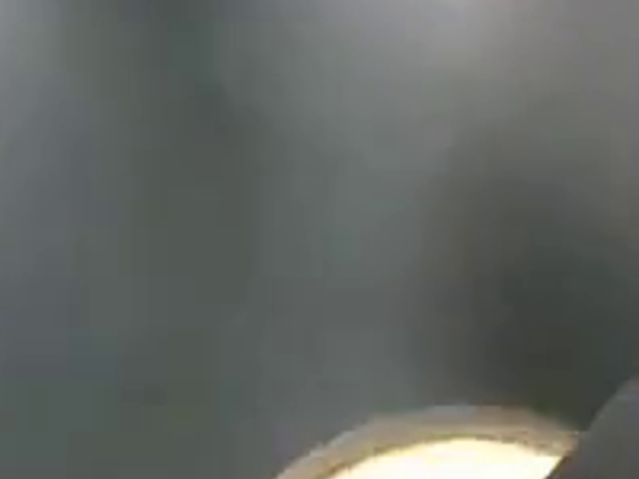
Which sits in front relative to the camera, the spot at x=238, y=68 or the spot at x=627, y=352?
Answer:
Looks like the spot at x=627, y=352.
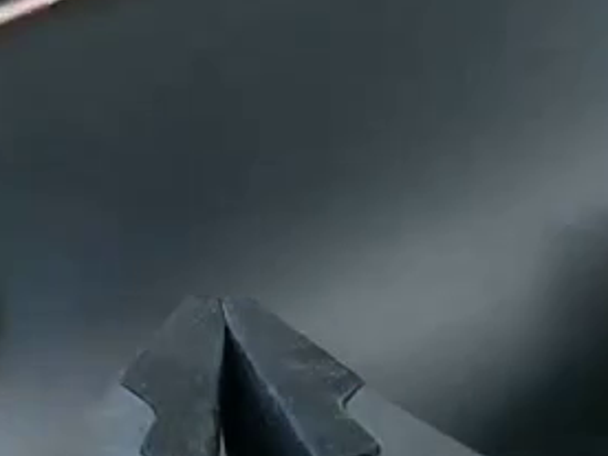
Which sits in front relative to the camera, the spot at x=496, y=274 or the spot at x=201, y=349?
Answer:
Looks like the spot at x=201, y=349.
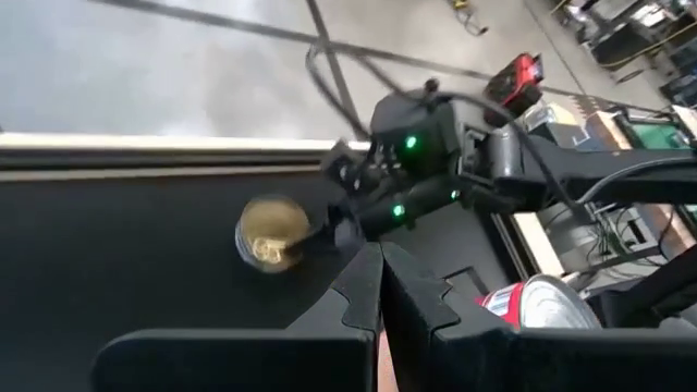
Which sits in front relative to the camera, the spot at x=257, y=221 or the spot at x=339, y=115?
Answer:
Looks like the spot at x=257, y=221.
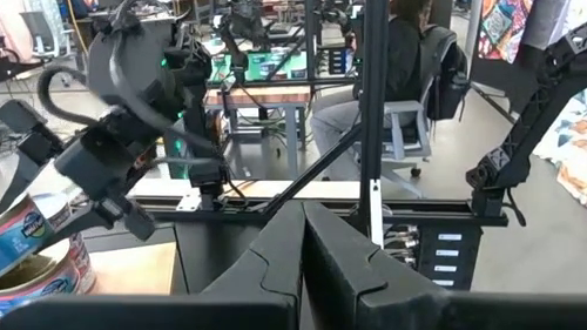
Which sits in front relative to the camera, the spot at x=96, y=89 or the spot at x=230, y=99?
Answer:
Looks like the spot at x=96, y=89.
